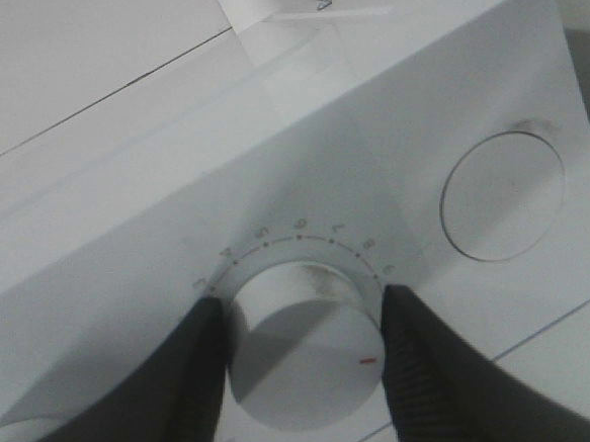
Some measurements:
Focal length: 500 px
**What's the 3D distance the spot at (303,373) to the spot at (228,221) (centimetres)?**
3.8 centimetres.

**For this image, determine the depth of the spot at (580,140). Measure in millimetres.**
129 millimetres.

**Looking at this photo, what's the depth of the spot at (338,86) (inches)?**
4.8 inches.

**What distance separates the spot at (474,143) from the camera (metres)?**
0.123 metres.

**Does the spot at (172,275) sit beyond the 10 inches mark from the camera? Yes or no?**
No.

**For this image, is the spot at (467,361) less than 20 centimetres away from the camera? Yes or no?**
Yes.

